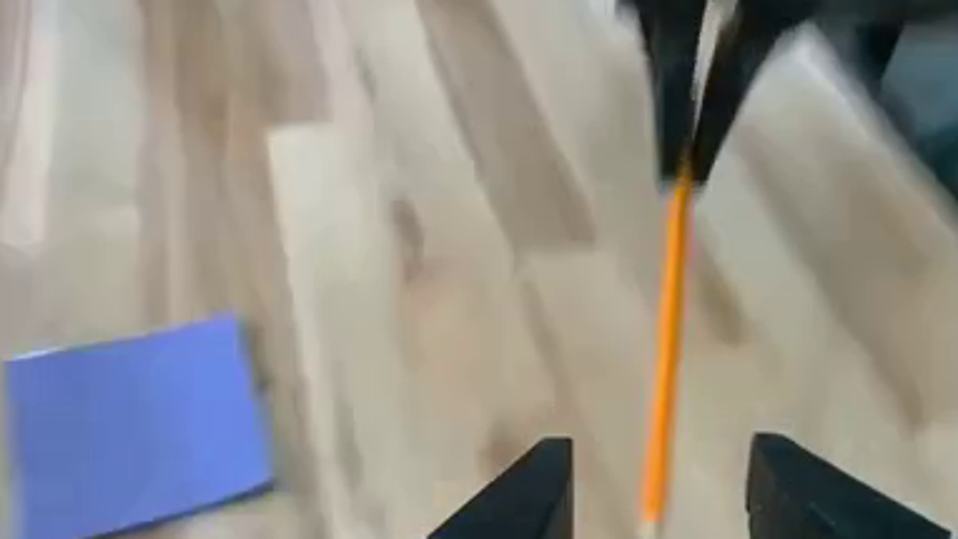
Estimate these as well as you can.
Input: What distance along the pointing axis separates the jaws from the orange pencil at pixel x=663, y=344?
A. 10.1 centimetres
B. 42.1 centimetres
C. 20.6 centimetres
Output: C
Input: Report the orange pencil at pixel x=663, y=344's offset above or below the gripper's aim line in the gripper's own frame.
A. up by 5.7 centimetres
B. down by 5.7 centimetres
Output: B
